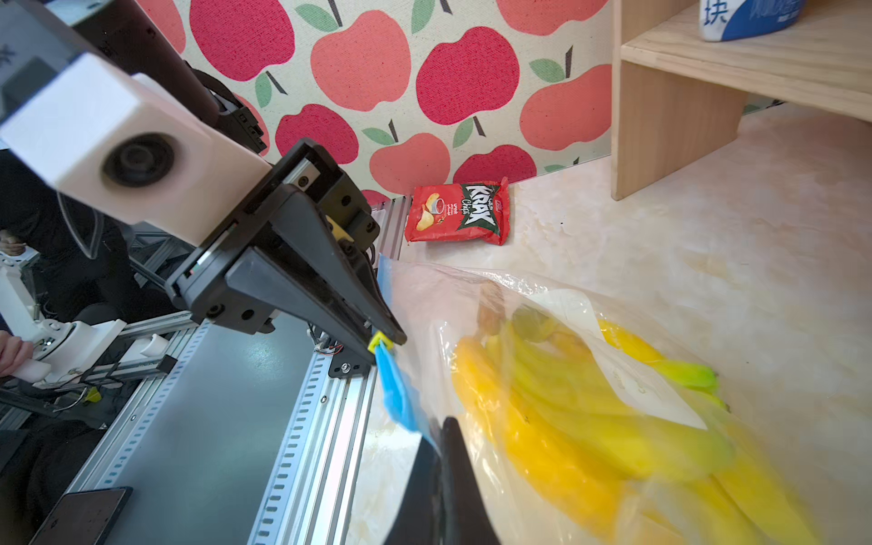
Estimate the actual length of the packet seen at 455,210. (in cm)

roughly 18.6 cm

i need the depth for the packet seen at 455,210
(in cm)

roughly 56.3 cm

